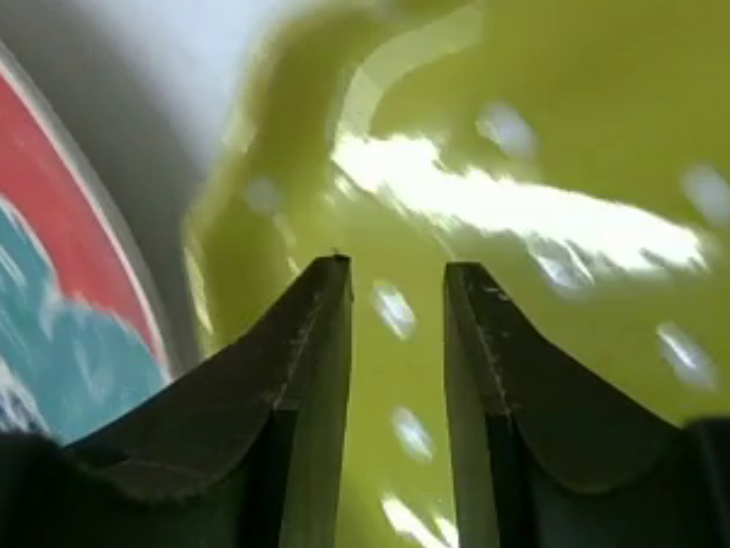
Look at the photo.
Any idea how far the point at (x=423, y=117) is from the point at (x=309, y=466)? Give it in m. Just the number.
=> 0.077
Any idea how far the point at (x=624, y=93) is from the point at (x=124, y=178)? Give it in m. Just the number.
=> 0.114
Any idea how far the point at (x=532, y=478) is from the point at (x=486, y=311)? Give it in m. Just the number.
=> 0.049
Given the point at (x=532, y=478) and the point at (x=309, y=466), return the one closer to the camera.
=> point at (x=532, y=478)
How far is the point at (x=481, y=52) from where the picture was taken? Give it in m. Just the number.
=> 0.159
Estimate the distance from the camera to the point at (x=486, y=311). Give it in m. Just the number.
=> 0.118
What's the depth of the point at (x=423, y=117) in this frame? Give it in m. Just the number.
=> 0.171
